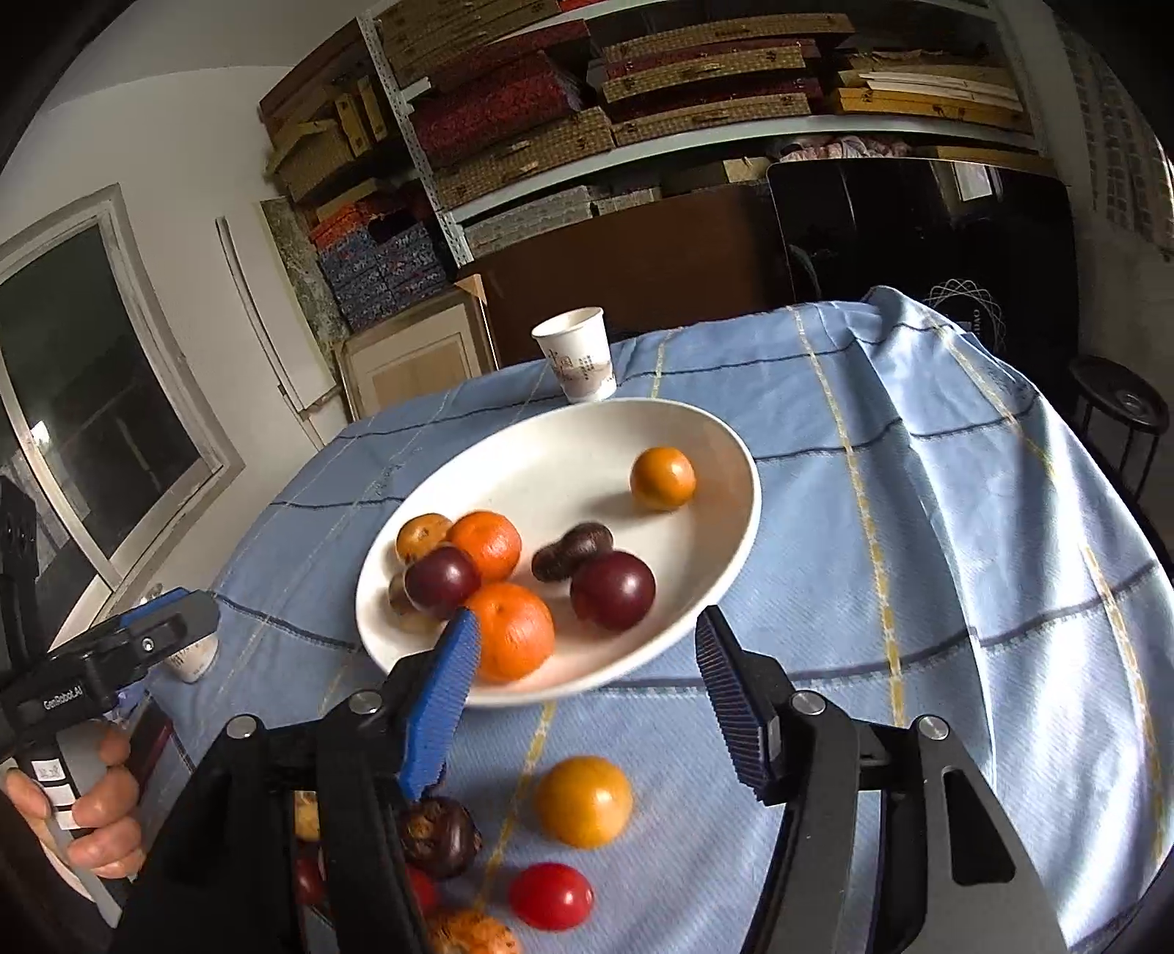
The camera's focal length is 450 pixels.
If the camera fired its flash, would the orange at [515, 624] catch less of that light than the white paper cup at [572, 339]?
no
Would the lens need a longer focus distance for the white paper cup than for the orange at [515, 624]?
yes
